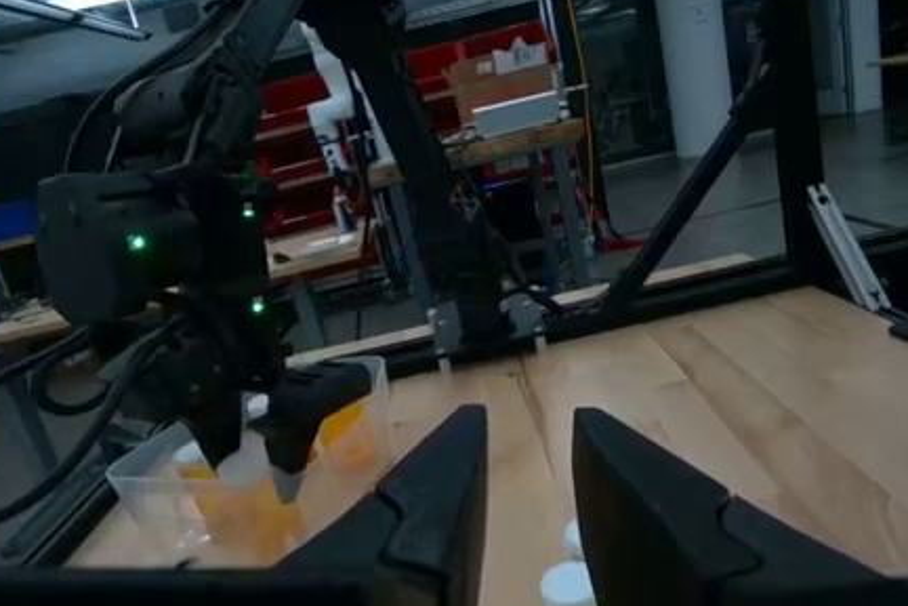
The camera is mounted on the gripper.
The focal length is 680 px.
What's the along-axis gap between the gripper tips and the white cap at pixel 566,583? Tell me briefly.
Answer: Approx. 18.1 cm.
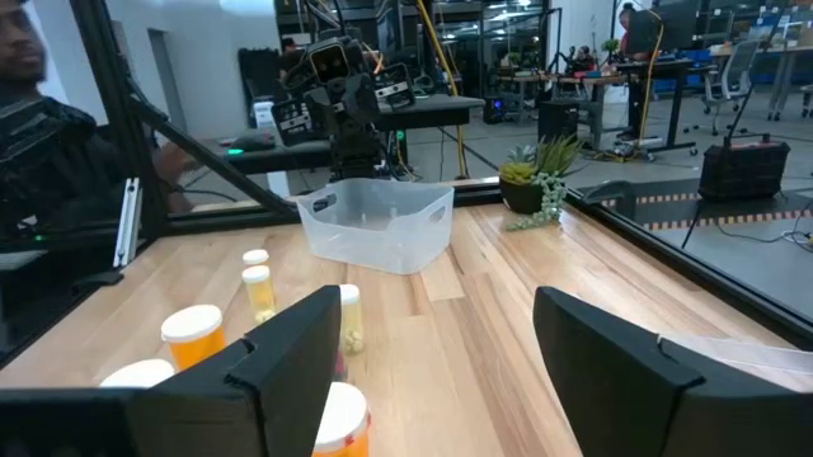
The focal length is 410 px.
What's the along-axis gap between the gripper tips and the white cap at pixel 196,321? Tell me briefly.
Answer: Approx. 19.8 cm.
